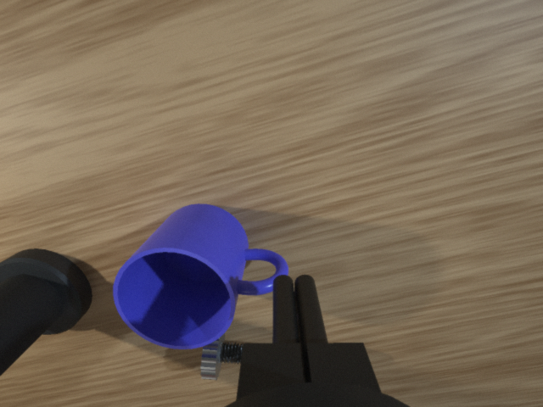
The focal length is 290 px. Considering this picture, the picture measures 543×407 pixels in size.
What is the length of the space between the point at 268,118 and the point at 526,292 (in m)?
0.295

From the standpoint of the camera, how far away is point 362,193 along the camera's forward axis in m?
0.253

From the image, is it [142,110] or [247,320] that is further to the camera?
[247,320]

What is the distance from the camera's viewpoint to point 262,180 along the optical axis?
25.2 centimetres

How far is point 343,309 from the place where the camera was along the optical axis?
295mm

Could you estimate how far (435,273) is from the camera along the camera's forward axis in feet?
0.910

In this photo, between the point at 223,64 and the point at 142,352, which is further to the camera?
the point at 142,352

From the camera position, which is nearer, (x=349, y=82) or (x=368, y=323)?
(x=349, y=82)

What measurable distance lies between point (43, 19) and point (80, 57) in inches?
1.32

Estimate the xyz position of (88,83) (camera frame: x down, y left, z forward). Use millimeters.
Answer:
(-95, 144, 230)

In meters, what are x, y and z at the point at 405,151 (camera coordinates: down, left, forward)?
(-0.043, -0.110, 0.239)

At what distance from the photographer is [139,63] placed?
224 millimetres

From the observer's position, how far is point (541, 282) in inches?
10.90

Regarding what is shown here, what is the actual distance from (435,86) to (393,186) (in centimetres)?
8.2

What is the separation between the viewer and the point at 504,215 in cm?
25.5

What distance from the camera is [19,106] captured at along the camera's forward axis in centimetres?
23.8

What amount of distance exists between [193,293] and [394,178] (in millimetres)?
205
